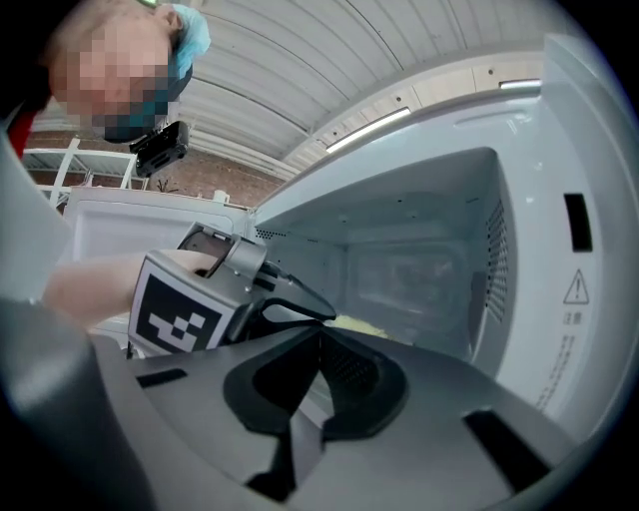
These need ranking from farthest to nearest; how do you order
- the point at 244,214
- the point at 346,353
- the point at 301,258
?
the point at 301,258
the point at 244,214
the point at 346,353

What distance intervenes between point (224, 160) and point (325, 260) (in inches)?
98.23

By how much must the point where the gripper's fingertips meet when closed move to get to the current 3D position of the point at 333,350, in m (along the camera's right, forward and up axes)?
(0.016, -0.023, -0.008)

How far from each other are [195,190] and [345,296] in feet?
7.764

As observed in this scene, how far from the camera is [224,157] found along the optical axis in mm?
1806

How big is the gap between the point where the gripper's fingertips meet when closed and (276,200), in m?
0.127

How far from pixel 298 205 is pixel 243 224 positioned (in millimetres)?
129

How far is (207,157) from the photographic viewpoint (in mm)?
1651

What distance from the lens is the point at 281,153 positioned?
2.224 metres

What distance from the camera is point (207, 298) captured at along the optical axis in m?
0.071

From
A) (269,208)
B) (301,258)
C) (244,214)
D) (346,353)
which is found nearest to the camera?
(346,353)

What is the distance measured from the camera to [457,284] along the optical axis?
21.2 centimetres

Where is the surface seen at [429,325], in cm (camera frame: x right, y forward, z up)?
(21.3, 23.7, -14.1)

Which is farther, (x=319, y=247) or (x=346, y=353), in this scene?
(x=319, y=247)

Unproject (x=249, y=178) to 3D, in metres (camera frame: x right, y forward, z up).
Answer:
(-1.107, 2.097, 1.176)

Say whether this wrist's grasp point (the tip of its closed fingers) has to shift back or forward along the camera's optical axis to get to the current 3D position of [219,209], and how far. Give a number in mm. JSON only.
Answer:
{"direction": "forward", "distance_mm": 81}

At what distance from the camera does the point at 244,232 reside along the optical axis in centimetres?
20.9

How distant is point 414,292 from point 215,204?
0.379m

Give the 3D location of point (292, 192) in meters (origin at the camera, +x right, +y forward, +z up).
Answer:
(-0.025, 0.129, 0.055)

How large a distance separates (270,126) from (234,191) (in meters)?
1.074

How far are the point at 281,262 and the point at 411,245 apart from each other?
0.255 m

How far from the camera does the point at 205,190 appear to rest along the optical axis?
171.1 cm

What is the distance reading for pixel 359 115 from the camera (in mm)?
1401

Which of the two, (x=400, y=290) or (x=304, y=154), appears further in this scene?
(x=304, y=154)

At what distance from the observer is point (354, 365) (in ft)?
0.224

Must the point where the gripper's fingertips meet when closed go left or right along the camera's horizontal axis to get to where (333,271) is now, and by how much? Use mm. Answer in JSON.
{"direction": "right", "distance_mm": 41}

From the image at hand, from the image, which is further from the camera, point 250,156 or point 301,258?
point 250,156
